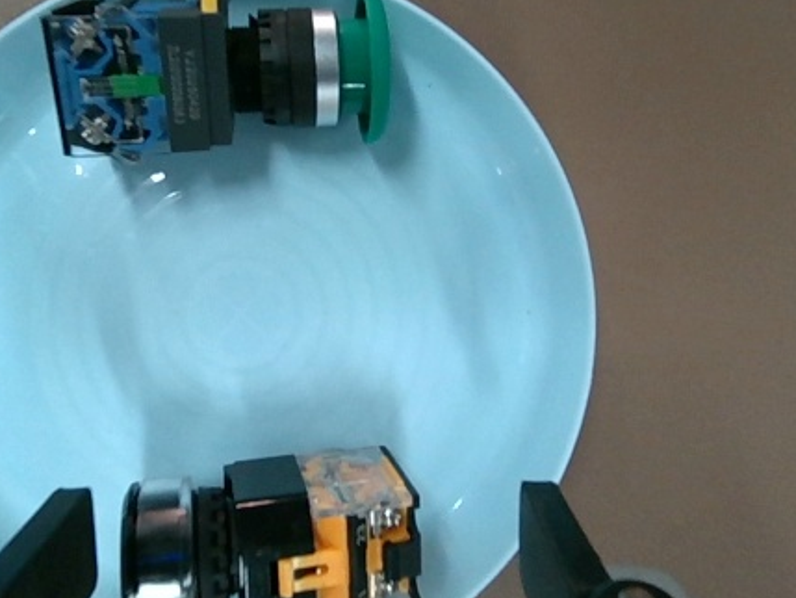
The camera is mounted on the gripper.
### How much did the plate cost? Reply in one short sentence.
I can't tell the plate's price from a photo.

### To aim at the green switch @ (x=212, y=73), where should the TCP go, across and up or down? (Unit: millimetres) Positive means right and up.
-23, 97

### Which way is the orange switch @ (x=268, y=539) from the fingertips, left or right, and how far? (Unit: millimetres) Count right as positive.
-10

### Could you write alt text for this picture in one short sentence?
Two push-button switches, one with a green cap and one with an orange and black body, lie on a light blue plate on a brown surface.

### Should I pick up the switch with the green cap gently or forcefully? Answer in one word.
Gently

